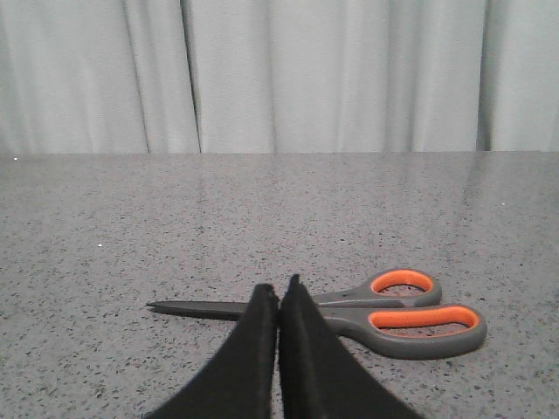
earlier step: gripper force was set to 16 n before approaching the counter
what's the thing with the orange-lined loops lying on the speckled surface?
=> a pair of scissors
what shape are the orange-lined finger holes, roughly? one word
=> oval
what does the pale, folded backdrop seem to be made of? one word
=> fabric
Which is farther away in this picture, point (185, 172) or point (436, 318)?
=> point (185, 172)
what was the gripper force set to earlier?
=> the gripper force was set to 16 n.
